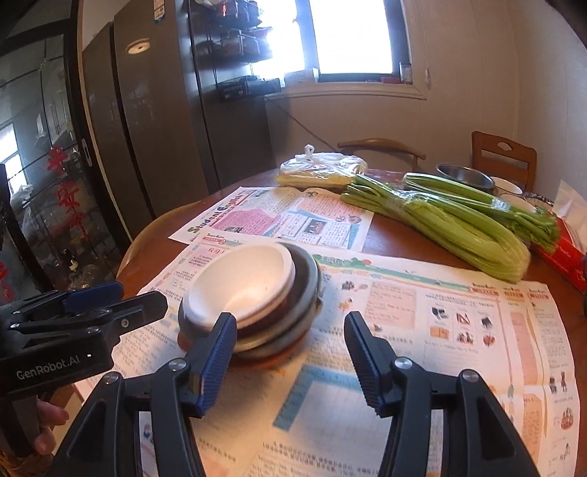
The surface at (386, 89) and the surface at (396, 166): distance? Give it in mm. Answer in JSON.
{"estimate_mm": 450}
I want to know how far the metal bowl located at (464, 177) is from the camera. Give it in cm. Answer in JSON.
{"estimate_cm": 49.9}
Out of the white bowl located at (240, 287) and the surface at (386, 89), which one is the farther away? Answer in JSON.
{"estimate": "surface at (386, 89)"}
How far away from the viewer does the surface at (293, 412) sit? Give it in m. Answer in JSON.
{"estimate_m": 0.175}
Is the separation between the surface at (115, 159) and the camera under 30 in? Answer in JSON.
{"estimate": false}
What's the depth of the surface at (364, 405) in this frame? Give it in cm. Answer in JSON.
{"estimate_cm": 17.2}
